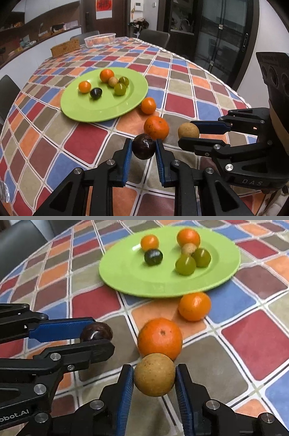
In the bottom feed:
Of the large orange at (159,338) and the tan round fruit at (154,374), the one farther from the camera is the large orange.
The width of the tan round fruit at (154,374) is 2.5 centimeters.
